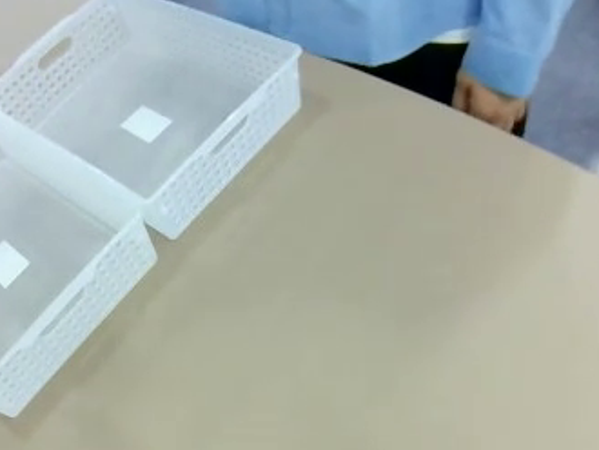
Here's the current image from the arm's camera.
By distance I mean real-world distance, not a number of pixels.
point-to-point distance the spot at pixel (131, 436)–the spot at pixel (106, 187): 211 millimeters
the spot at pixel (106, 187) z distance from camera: 548 millimeters
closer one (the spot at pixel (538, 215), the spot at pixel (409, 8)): The spot at pixel (538, 215)
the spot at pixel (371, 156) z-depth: 608 millimeters
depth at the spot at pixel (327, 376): 494 millimeters
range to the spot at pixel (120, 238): 512 millimeters
